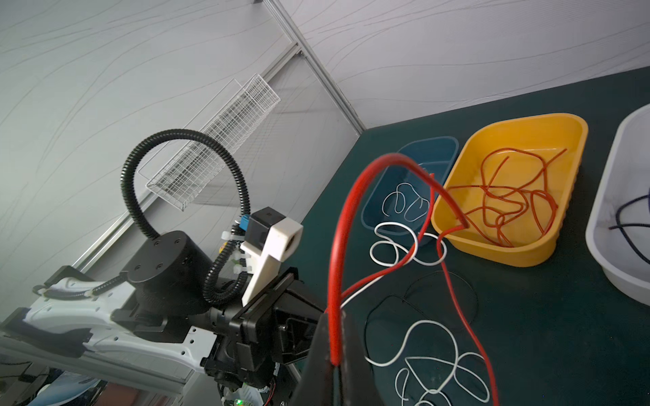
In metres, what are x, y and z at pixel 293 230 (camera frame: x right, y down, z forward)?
(-0.041, 0.032, 0.218)

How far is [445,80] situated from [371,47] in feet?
0.763

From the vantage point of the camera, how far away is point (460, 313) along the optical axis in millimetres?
332

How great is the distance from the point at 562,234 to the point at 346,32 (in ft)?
2.274

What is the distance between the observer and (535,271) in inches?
12.17

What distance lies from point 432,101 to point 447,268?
50.1 cm

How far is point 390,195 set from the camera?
56.9 centimetres

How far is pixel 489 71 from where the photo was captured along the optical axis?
21.47 inches

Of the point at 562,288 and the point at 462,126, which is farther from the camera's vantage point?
the point at 462,126

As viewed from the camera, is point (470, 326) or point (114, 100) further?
point (114, 100)

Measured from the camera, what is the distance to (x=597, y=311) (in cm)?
25.1

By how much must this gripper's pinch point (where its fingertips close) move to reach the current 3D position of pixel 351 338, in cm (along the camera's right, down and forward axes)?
(0.6, -0.5, -1.7)

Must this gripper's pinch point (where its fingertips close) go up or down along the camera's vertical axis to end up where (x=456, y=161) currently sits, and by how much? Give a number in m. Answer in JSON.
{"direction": "up", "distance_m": 0.111}

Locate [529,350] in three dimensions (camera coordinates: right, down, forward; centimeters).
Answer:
(22.7, 17.2, 26.7)

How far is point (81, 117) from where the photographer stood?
0.537 meters

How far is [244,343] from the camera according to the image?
0.680 ft

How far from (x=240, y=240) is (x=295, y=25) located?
0.807 metres

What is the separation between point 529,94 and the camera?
0.508 m

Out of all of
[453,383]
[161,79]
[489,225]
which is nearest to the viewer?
[453,383]

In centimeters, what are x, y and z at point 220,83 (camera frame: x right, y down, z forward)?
(-35.3, -32.1, 69.6)

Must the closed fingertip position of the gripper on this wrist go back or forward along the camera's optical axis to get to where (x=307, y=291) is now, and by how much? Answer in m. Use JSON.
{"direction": "forward", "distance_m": 0.154}

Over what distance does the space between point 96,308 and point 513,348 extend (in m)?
0.535

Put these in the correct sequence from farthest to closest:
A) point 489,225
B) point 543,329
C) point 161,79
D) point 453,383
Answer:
point 161,79
point 489,225
point 453,383
point 543,329

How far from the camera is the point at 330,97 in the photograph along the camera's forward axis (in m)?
0.906

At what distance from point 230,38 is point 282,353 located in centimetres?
81.5

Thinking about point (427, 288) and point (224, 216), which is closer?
point (427, 288)

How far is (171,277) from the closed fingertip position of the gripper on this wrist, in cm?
20.1
